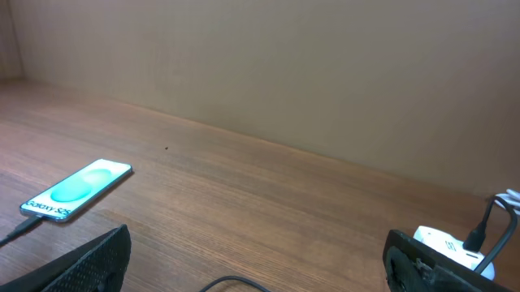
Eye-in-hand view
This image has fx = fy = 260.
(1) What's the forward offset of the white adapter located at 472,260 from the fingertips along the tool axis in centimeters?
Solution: 14.2 centimetres
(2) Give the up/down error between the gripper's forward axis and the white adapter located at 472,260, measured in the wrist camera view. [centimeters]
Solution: 16.8 centimetres down
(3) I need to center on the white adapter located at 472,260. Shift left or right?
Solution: Right
